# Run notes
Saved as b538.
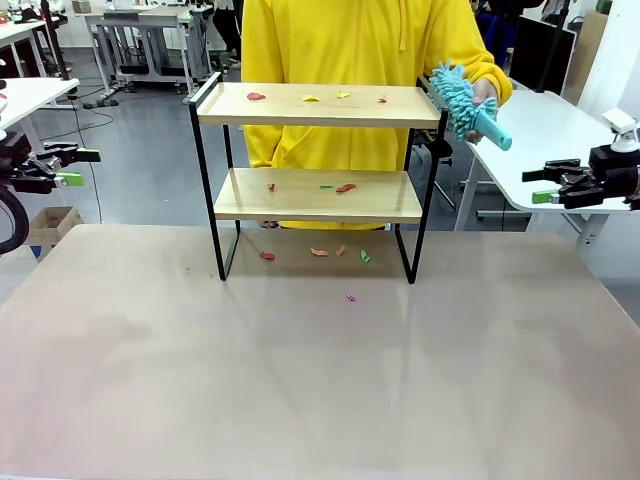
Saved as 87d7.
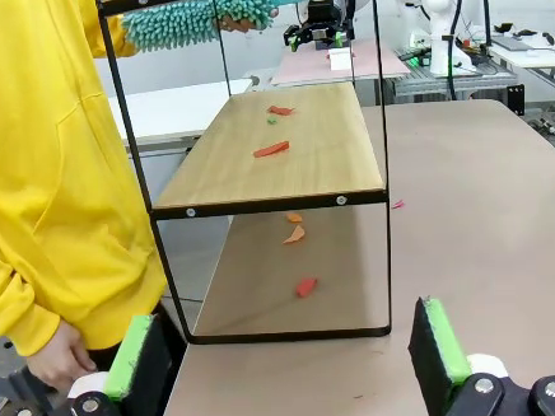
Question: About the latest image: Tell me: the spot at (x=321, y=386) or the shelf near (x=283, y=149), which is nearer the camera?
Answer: spot at (x=321, y=386)

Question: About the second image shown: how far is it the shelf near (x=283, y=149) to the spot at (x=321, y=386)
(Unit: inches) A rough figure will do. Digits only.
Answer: 9

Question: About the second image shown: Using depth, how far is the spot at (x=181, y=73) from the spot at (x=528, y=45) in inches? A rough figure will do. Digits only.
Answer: 93

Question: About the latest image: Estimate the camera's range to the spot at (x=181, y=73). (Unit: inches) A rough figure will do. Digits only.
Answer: 128

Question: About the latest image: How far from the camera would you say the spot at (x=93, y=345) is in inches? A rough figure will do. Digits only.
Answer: 22

